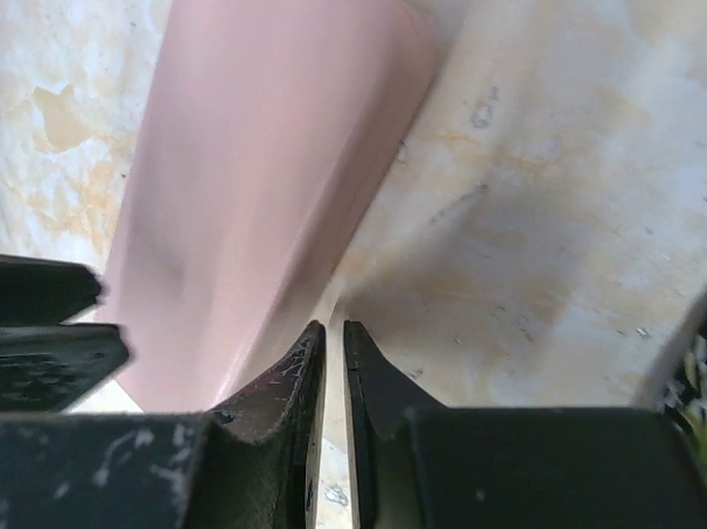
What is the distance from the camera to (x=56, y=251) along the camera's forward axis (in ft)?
0.75

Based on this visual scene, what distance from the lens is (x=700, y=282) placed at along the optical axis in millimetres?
105

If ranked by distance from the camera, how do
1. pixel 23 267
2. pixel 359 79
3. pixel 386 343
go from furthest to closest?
pixel 386 343 → pixel 23 267 → pixel 359 79

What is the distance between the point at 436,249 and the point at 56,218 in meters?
0.19

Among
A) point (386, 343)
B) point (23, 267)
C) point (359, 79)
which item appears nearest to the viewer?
point (359, 79)

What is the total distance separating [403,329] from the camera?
0.14m

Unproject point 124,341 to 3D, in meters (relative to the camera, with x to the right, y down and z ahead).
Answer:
(-0.060, 0.020, 0.119)

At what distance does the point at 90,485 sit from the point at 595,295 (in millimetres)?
117

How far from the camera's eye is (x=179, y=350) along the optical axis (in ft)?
0.49

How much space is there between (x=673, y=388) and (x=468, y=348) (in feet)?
0.17

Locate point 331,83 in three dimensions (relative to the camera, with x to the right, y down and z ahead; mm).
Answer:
(-5, -41, 104)

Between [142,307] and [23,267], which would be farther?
[142,307]

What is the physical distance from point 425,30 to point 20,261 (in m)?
0.13

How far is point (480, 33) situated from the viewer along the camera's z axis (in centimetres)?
11.5

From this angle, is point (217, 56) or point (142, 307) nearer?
point (217, 56)

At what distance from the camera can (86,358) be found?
4.41 inches

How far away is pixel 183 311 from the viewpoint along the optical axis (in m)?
0.14

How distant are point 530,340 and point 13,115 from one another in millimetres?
254

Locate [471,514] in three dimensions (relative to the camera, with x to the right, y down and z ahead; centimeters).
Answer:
(0.8, 1.7, 3.0)

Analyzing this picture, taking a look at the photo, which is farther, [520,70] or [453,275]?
[453,275]

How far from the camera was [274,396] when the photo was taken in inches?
3.32

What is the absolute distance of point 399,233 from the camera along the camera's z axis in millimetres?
138

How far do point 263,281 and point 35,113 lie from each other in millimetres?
170
